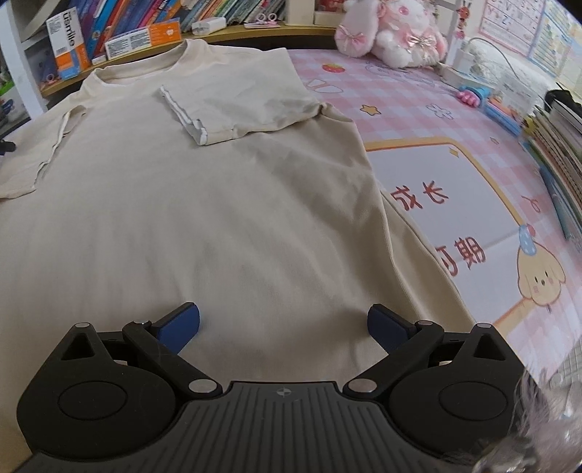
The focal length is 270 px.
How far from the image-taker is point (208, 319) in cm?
15.2

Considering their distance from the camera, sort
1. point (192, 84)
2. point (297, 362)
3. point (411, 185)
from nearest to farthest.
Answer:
point (297, 362)
point (411, 185)
point (192, 84)

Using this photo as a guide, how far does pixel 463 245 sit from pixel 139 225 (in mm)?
256

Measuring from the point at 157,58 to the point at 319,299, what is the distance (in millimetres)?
448

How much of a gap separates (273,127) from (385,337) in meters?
0.21

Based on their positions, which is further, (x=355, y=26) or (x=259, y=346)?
(x=355, y=26)

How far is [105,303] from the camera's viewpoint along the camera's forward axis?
152 mm

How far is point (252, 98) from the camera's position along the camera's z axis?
11.12 inches

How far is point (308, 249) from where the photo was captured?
0.18 meters

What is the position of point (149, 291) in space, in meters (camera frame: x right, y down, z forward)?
(-0.085, 0.032, 0.159)

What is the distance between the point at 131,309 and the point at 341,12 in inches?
23.92

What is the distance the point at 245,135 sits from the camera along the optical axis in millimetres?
244

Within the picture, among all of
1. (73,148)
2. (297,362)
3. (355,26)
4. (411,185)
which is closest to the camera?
(297,362)

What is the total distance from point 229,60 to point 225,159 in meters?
0.26

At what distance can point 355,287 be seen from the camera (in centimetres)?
16.1

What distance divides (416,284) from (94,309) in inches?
8.38

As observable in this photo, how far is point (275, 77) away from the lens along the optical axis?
31.4 centimetres

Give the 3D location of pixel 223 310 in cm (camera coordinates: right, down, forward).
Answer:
(-3.4, 4.0, 15.5)

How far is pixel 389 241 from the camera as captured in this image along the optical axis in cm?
16.4

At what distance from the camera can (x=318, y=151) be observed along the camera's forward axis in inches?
8.74

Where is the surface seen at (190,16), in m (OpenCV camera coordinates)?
(-0.181, -0.446, 0.376)

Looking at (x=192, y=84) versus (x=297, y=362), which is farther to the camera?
(x=192, y=84)
